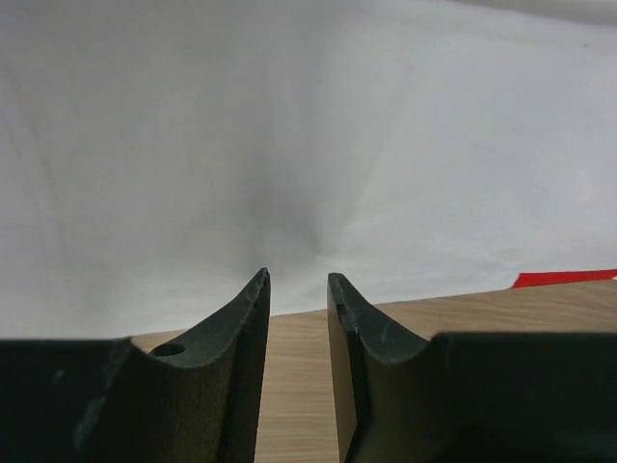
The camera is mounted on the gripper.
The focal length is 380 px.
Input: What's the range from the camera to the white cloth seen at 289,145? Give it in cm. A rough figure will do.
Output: 13 cm
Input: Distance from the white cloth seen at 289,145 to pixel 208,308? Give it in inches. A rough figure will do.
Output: 3 in
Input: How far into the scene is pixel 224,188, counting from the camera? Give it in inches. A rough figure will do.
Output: 5 in
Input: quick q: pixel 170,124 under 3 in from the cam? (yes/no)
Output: no
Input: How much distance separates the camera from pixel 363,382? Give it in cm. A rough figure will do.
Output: 6 cm
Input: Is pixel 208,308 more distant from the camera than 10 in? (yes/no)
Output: no
